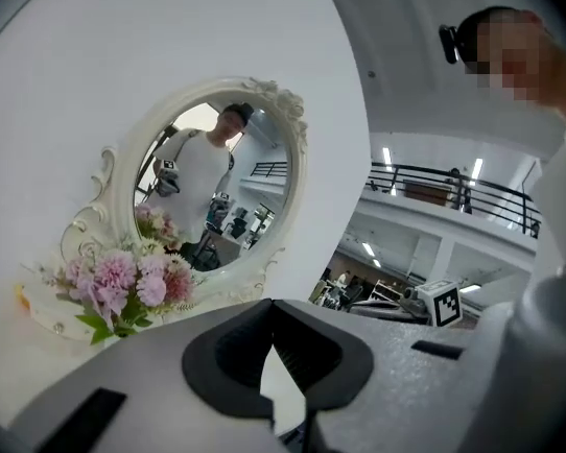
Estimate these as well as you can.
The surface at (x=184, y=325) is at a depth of 6.4 centimetres.
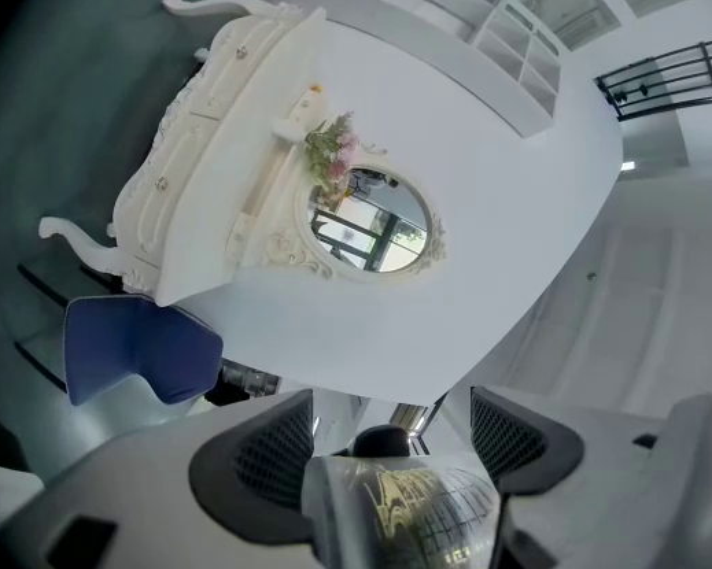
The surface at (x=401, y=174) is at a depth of 83.0 centimetres.
